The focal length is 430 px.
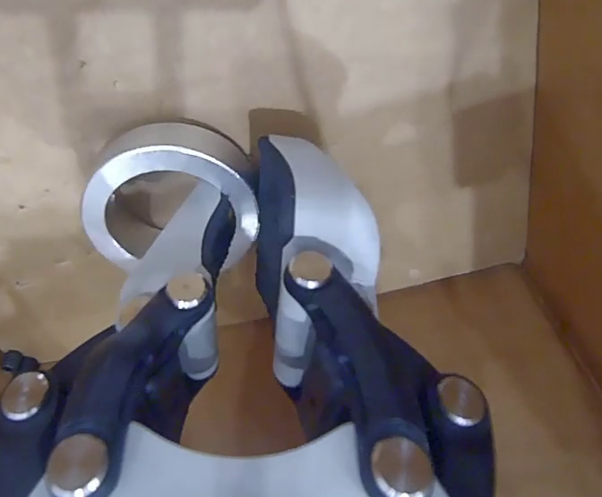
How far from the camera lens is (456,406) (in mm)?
75

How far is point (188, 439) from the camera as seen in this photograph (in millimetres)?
154

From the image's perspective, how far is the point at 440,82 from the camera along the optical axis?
0.358 ft

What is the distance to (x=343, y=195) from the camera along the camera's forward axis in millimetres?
95

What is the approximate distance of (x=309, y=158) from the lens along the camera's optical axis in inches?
3.89

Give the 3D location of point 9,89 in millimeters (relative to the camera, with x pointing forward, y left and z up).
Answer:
(97, 75, 40)

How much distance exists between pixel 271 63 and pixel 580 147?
79 millimetres

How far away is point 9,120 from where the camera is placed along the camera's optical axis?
103mm

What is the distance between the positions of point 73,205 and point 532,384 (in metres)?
0.15

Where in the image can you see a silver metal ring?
(170, 207)

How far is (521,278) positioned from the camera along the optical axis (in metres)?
0.16

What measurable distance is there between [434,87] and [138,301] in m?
0.09

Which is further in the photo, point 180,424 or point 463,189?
point 463,189

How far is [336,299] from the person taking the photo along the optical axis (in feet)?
0.28

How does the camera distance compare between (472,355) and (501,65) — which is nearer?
(501,65)

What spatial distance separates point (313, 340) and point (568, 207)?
8.3cm

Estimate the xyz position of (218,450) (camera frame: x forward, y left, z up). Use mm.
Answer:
(150, 28, -66)

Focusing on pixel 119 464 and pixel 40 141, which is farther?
pixel 40 141
